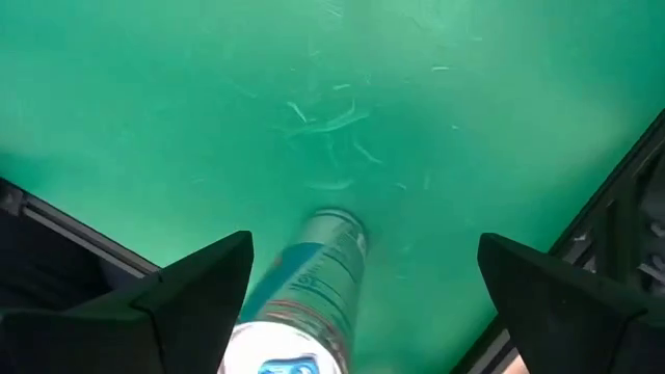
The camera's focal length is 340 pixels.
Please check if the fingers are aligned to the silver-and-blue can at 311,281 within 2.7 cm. no
